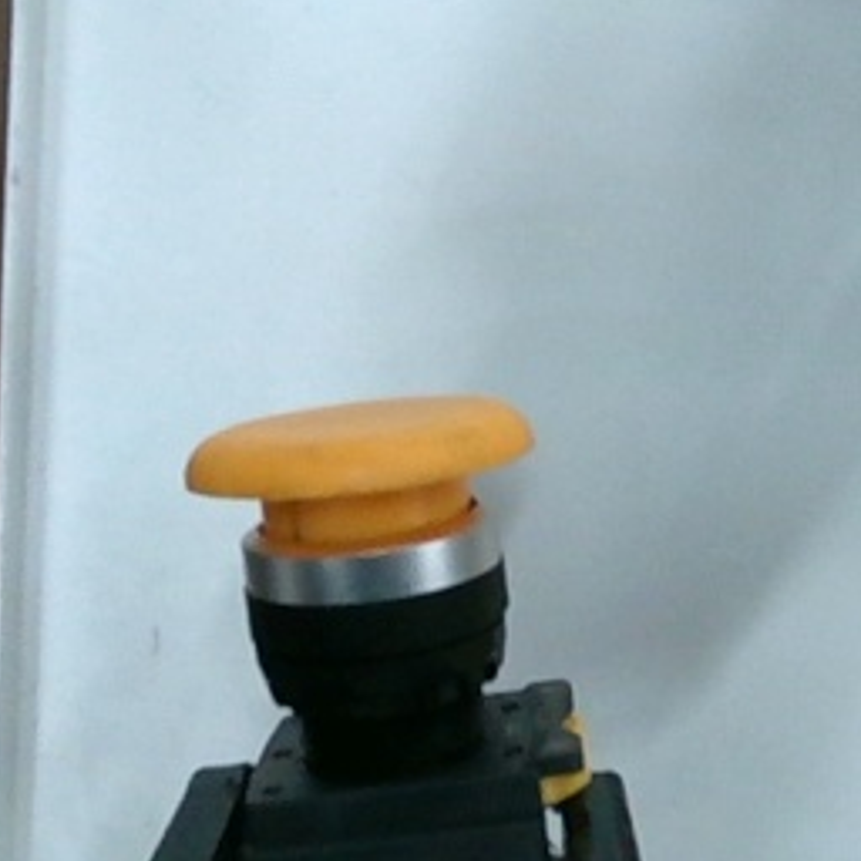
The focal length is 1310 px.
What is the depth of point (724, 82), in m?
0.210
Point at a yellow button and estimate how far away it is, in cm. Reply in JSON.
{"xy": [354, 475], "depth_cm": 13.6}
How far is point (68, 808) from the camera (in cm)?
21.9
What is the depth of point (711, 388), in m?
0.219
